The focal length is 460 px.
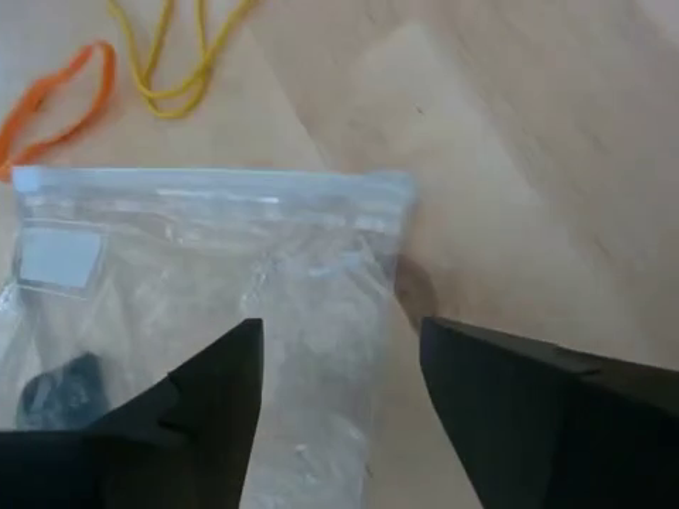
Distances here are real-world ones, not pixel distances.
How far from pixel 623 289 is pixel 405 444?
0.066 meters

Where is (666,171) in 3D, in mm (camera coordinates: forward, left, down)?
(115, -77, -20)

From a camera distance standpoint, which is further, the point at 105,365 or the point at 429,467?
the point at 105,365

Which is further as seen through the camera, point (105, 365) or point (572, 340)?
point (105, 365)

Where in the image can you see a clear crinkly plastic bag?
(197,283)

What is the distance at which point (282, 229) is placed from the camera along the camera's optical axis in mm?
143

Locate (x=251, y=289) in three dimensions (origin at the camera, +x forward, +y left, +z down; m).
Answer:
(0.143, 0.028, 0.011)

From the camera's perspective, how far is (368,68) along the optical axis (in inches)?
5.55

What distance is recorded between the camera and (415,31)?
0.138 meters

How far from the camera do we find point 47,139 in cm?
17.9

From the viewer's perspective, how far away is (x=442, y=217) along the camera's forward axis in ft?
0.423

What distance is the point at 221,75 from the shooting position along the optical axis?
0.515ft

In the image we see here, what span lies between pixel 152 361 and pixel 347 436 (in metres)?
0.071

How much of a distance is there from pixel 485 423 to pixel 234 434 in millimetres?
43

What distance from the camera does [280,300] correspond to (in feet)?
0.458

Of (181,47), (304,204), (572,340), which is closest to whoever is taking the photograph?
(572,340)

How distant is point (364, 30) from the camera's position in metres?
0.143

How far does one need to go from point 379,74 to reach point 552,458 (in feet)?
0.370
